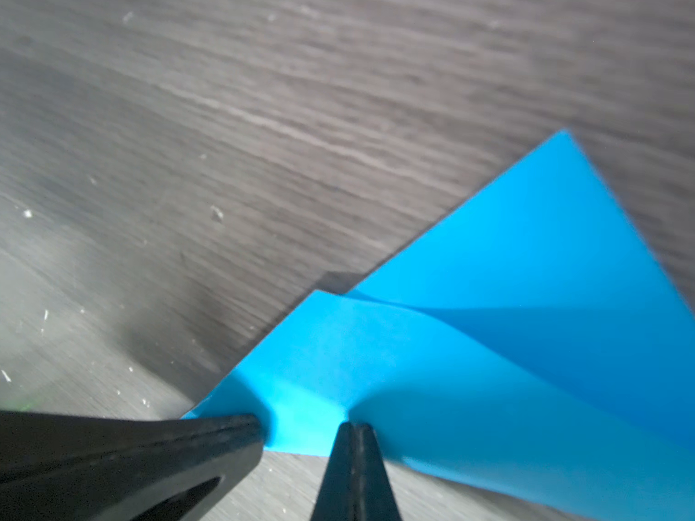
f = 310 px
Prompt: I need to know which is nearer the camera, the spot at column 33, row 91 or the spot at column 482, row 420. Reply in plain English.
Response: the spot at column 482, row 420

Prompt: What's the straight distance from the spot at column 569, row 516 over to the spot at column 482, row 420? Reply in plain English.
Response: roughly 0.032 m

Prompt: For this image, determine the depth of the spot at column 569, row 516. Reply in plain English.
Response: The depth is 0.072 m.

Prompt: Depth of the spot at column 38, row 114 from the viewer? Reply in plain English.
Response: The depth is 0.121 m.

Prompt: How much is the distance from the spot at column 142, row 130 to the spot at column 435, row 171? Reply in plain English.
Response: It comes to 0.091 m.

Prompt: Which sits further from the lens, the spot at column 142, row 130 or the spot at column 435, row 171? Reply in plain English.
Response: the spot at column 142, row 130

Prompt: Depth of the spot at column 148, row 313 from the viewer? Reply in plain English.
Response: It's 0.128 m away.

